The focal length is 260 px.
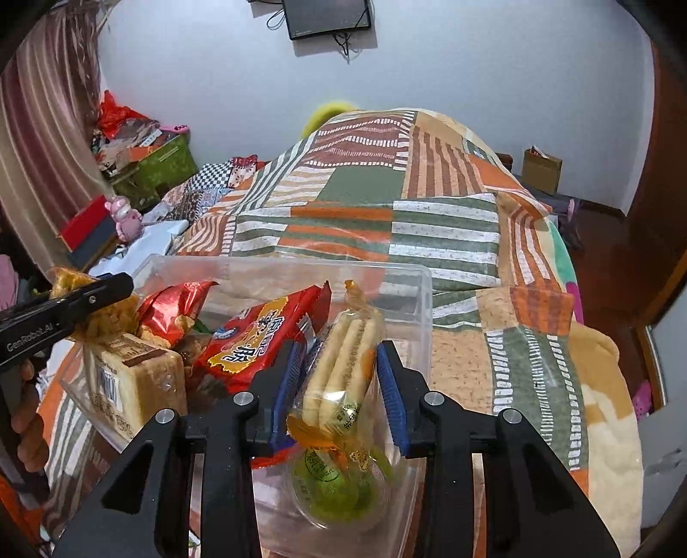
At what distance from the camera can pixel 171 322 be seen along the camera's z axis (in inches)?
6.46

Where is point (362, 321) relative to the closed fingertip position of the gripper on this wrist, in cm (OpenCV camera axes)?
(1.2, -1.8, 0.0)

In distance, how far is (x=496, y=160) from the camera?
20.28 inches

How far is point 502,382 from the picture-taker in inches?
6.03

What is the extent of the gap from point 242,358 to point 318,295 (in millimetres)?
57

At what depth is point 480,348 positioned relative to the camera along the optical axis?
0.180 metres

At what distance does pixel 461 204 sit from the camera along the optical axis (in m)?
0.253

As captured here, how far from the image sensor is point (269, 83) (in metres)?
1.102

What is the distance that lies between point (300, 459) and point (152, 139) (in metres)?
1.913

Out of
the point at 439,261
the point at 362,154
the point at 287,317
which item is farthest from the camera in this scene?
the point at 362,154

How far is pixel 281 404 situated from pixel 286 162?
0.492m

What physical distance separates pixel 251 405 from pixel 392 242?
0.233m

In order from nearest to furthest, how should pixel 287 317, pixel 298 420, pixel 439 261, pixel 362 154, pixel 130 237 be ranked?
pixel 298 420
pixel 287 317
pixel 439 261
pixel 362 154
pixel 130 237

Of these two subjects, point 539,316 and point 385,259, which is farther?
point 385,259

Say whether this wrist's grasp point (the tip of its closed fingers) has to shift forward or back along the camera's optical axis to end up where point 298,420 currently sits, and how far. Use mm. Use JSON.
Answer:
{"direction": "back", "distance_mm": 39}

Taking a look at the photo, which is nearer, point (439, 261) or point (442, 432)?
point (442, 432)

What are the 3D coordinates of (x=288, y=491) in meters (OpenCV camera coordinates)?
(-0.029, 0.128, 0.127)

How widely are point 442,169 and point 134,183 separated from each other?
159.1cm

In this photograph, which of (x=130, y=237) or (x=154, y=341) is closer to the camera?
(x=154, y=341)

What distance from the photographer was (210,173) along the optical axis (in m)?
0.870

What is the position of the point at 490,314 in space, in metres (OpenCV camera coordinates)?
(0.132, 0.025, 0.199)

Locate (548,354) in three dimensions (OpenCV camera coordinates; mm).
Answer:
(174, 56, 159)

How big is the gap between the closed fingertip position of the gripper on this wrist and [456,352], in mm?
107

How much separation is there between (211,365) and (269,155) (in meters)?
1.602

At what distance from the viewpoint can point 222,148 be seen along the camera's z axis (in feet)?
4.714

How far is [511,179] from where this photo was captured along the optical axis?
385 mm

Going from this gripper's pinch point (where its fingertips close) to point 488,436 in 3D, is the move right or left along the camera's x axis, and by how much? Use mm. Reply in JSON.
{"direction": "right", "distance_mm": 44}
